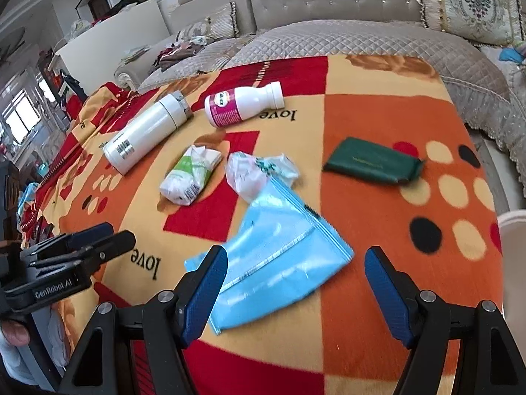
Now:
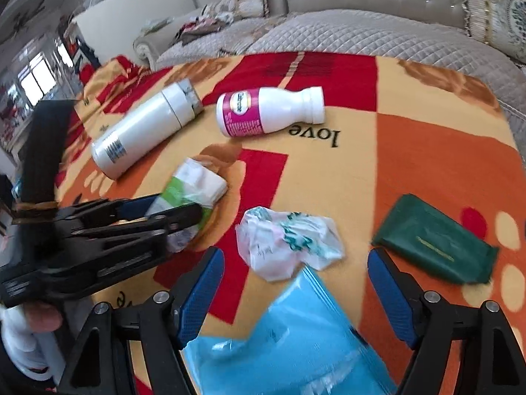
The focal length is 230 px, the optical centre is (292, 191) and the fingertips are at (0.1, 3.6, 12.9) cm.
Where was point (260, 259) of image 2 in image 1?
[242, 181]
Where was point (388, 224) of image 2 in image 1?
[333, 156]
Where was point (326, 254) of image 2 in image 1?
[287, 175]
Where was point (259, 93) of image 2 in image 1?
[235, 91]
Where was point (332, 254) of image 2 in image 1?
[292, 174]
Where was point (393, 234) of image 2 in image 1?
[335, 159]
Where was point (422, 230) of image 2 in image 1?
[356, 153]
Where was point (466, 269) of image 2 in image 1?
[395, 171]
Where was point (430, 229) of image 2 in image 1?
[363, 152]
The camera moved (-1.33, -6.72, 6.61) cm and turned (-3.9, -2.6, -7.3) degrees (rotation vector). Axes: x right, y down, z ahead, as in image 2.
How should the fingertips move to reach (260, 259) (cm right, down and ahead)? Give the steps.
Same point in image 1: (242, 181)
Lens distortion: small
With the camera's turn undone = (242, 181) rotated by (3.9, 2.6, 7.3) degrees = (255, 160)
Parallax in y = 160 - 259 = -99 px
Pixels from centre = 160 - 191 = -31 px
Depth = (focal length * move down - pixels from centre * move ahead) / parallax = (230 * (-6.72) - (-31) * 6.61) / (-99) = (-1545.6 - (-204.91)) / (-99) = -1340.69 / (-99) = 13.5 cm
Right of the camera ~ -2.0 cm
Down from the camera ~ 4.2 cm
Offset = (right, down, depth) - fingertips = (-2.0, 4.2, 13.5) - (0.1, 3.6, 12.9) = (-2.1, 0.6, 0.6) cm
Would the fingertips close on that exact spot? maybe
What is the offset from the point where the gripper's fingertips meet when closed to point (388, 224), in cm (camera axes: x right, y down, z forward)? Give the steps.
Same point in image 1: (333, 156)
Lens distortion: small
With the camera's turn undone = (333, 156) rotated by (3.9, 2.6, 7.3) degrees = (350, 146)
Parallax in y = 146 - 224 = -78 px
Pixels from centre = 146 - 191 = -45 px
Depth = (focal length * move down - pixels from centre * move ahead) / parallax = (230 * (-6.72) - (-45) * 6.61) / (-78) = (-1545.6 - (-297.45)) / (-78) = -1248.15 / (-78) = 16.0 cm
Right of the camera ~ 7.2 cm
Down from the camera ~ 2.5 cm
Offset = (right, down, depth) - fingertips = (7.2, 2.5, 16.0) - (0.1, 3.6, 12.9) = (7.1, -1.1, 3.1) cm
Would the fingertips close on that exact spot? no
